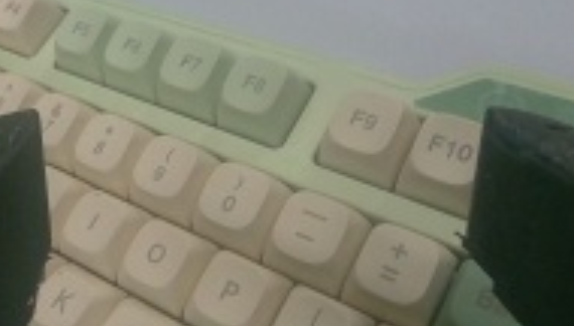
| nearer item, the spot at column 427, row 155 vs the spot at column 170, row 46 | the spot at column 427, row 155 |
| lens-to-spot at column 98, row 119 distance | 6.4 inches |
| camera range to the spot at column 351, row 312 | 5.1 inches |
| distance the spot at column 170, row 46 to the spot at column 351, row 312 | 3.3 inches |
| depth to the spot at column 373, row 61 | 8.1 inches |
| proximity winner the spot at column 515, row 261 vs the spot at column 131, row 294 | the spot at column 515, row 261 |
